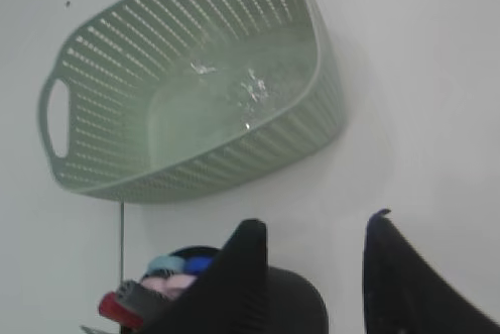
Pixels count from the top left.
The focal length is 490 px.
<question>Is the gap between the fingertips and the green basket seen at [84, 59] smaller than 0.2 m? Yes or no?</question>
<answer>no</answer>
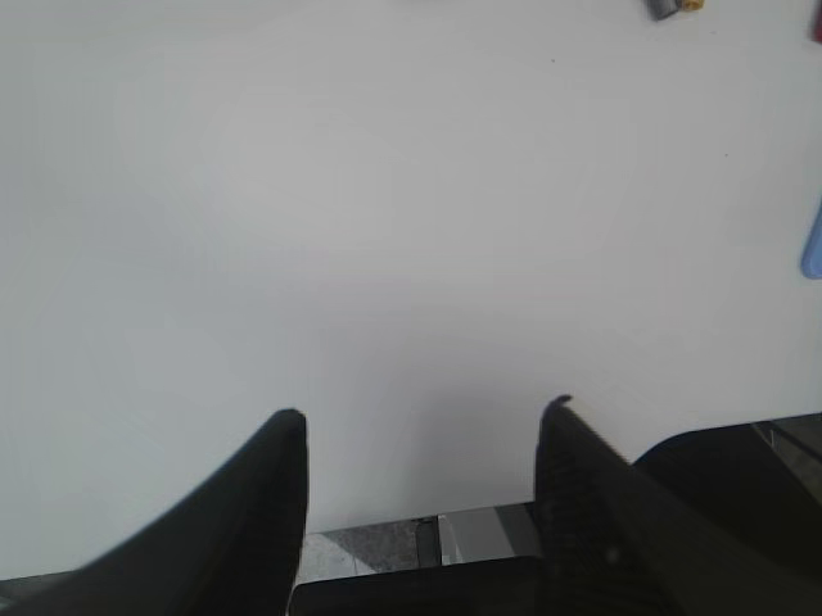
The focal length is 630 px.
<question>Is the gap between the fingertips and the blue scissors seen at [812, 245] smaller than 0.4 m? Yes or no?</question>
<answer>yes</answer>
